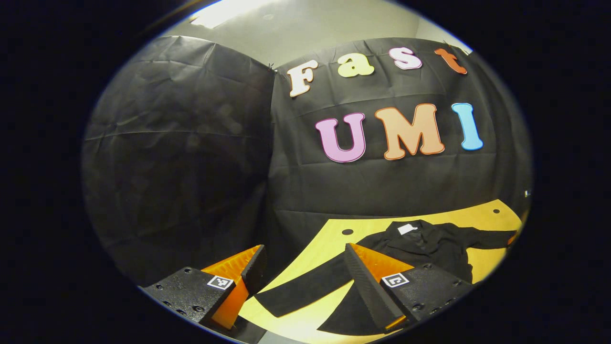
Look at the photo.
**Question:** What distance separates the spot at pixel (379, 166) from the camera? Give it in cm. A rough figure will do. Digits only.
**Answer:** 69

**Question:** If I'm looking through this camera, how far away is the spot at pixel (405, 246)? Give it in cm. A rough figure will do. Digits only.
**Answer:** 37

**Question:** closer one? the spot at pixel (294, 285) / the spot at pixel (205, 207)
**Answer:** spot at pixel (294, 285)

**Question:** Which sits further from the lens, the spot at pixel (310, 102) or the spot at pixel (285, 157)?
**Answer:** spot at pixel (285, 157)

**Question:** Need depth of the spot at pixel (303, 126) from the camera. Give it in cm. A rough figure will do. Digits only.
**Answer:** 93

